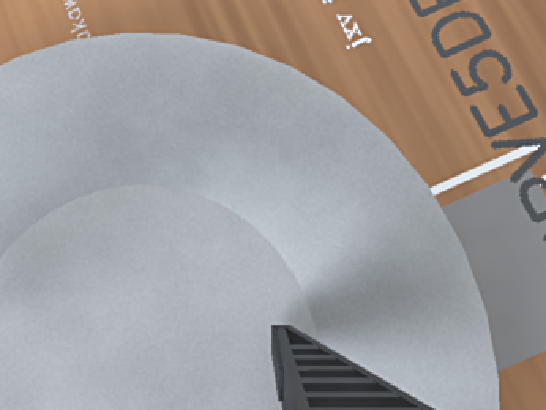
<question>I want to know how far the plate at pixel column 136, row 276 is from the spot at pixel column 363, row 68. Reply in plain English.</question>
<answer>Best guess: 74 millimeters.</answer>
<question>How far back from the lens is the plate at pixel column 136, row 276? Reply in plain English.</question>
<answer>Roughly 149 millimeters.</answer>
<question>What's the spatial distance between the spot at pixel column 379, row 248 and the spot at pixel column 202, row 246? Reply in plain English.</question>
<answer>My estimate is 41 millimeters.</answer>
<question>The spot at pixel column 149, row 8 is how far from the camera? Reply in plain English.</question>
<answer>The depth is 162 millimeters.</answer>
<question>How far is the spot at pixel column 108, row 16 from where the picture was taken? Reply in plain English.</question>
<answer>I'd estimate 162 millimeters.</answer>
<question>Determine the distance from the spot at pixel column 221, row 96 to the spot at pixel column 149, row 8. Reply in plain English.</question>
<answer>Roughly 40 millimeters in a straight line.</answer>
